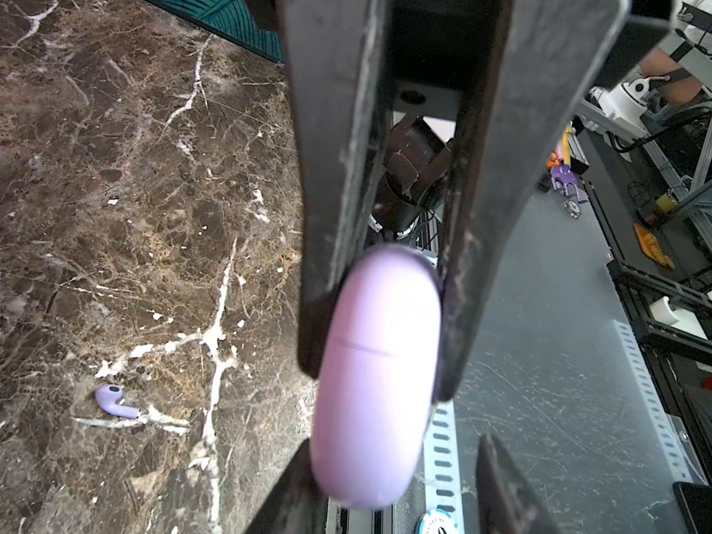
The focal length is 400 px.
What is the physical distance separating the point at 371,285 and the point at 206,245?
0.364m

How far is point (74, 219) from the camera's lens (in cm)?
36.8

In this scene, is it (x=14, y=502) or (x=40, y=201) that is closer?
(x=14, y=502)

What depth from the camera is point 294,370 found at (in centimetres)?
37.9

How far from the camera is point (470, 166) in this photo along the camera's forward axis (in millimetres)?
70

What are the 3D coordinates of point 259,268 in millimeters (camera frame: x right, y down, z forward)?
(-94, -1, 415)

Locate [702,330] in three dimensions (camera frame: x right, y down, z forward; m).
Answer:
(0.692, 0.119, 0.743)

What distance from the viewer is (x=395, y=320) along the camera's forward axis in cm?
6.8

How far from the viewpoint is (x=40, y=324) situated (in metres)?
0.321

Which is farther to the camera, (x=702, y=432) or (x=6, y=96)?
(x=702, y=432)

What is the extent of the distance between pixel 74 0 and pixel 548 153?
0.635m

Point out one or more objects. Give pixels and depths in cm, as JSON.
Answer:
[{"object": "lilac earbud", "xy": [110, 400], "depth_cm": 30.7}]

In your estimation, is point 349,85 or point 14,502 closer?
point 349,85

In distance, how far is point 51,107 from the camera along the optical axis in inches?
16.18

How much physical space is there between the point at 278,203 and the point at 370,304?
41.4 cm

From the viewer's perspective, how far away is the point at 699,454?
549 mm

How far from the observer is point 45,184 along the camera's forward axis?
0.373 meters

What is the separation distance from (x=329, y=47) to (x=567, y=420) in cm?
53.0
